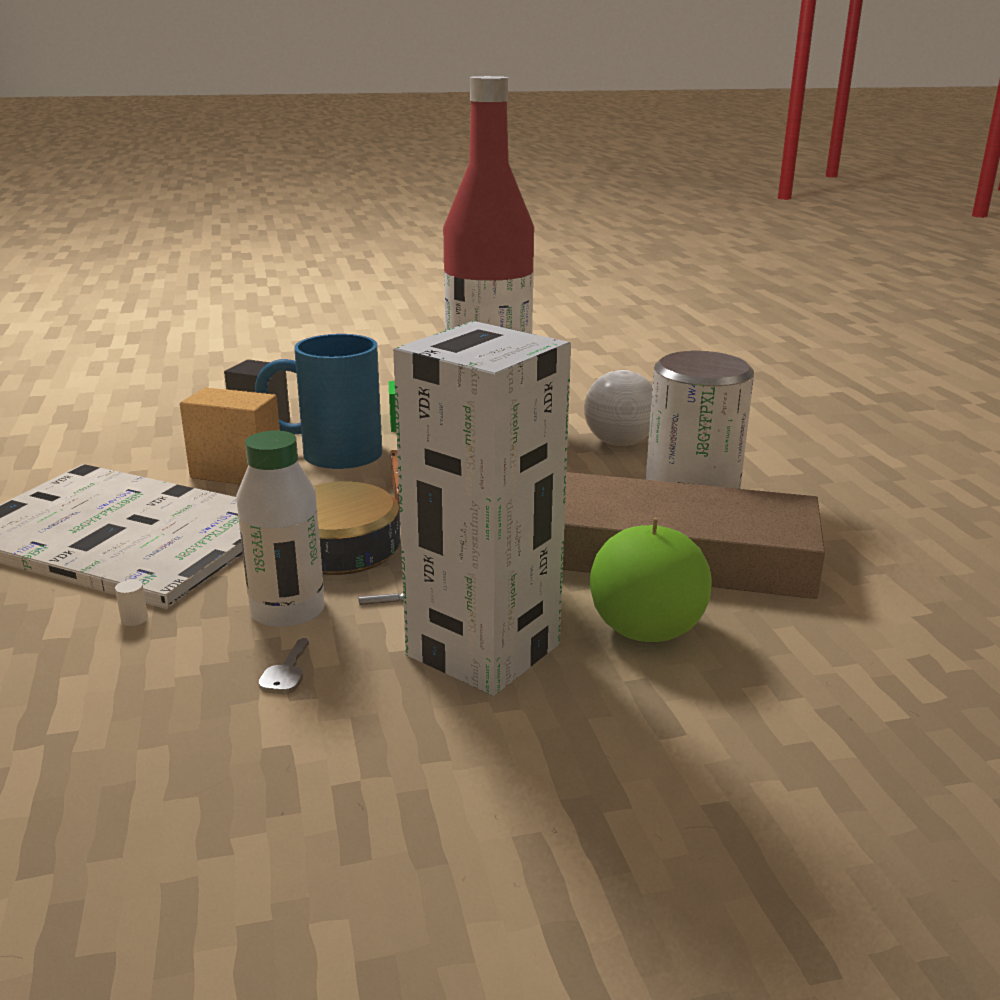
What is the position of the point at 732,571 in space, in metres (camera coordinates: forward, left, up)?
(0.671, -0.154, -0.047)

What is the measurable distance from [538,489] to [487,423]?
63mm

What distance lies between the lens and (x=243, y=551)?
624 mm

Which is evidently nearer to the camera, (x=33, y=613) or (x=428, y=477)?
(x=428, y=477)

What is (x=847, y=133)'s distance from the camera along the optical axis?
3310 mm

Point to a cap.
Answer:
(131, 602)

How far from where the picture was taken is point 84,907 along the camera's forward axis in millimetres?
434

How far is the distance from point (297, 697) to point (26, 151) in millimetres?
2703

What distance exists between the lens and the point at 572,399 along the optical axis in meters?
1.01

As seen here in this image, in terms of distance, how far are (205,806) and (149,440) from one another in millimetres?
494

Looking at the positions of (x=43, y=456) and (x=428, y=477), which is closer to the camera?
(x=428, y=477)

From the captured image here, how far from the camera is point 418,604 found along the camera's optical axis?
58.1 centimetres

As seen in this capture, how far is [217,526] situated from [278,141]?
256.1 centimetres

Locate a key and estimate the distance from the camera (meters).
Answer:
[285,672], 0.583 meters

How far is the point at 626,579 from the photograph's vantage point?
1.924 feet

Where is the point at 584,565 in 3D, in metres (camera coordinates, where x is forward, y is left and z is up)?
(0.694, -0.058, -0.045)

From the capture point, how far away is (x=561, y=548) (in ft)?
1.92

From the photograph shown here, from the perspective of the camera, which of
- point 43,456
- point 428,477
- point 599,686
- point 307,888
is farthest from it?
point 43,456

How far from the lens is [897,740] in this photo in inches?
21.15
